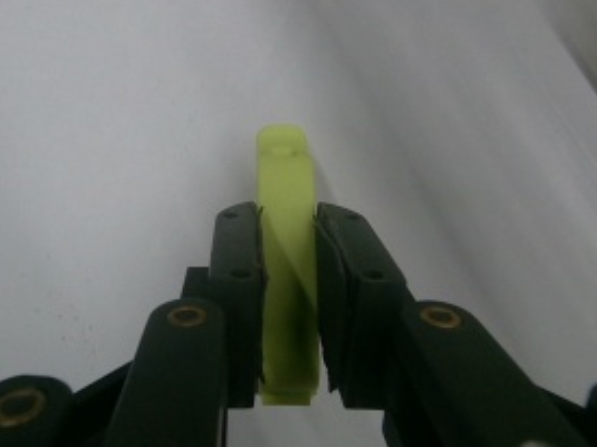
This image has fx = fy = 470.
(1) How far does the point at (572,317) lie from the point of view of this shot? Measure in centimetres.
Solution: 14.0 centimetres
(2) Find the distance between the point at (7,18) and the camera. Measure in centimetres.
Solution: 13.8 centimetres
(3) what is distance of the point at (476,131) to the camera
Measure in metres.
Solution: 0.150 metres
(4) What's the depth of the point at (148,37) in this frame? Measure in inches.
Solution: 5.6 inches
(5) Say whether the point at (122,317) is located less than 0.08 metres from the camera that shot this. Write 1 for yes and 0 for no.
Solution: 0
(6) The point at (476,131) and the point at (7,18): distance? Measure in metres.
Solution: 0.148 metres
